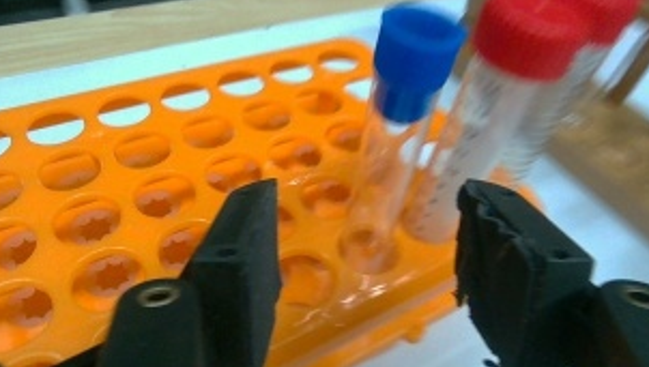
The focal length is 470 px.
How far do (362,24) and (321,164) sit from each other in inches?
8.04

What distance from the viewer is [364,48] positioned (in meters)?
0.213

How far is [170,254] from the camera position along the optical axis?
5.08 inches

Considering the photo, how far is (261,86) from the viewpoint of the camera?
19.2 cm

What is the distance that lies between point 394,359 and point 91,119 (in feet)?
0.443

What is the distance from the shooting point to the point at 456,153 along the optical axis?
0.116 m

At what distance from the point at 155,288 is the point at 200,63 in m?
0.230

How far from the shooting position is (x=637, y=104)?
29.3 cm

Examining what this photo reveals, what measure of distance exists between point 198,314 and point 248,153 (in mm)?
98

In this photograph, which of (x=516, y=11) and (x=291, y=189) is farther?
(x=291, y=189)

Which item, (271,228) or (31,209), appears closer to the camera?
(271,228)

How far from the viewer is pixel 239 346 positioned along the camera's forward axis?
0.247 feet

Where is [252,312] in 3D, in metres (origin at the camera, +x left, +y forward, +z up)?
(0.012, 0.075, -0.021)

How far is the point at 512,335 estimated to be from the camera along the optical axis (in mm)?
76

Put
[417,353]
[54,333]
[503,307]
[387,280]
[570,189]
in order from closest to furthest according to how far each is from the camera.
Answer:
[503,307]
[54,333]
[387,280]
[417,353]
[570,189]

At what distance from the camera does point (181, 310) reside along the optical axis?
65 millimetres

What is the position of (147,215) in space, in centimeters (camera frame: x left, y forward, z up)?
(5.4, 14.3, -1.0)
